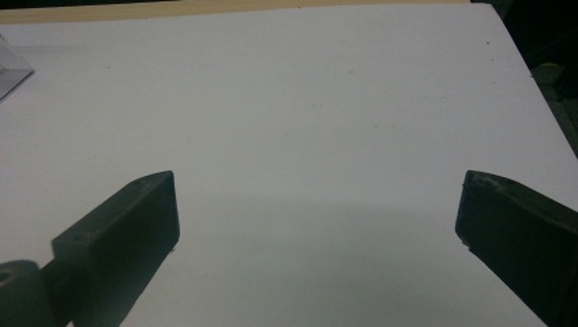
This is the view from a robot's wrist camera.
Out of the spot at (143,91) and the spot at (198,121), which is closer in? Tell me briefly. Looks like the spot at (198,121).
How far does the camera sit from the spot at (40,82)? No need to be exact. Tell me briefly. 322 mm.
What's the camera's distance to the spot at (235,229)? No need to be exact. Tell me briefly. Maybe 179 mm.
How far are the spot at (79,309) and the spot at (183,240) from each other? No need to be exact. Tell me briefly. Somewhere around 123 mm.
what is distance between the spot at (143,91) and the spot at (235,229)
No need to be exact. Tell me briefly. About 181 mm apart.
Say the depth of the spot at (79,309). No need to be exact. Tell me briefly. 59 mm or so.
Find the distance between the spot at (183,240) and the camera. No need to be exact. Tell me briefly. Approximately 179 mm.
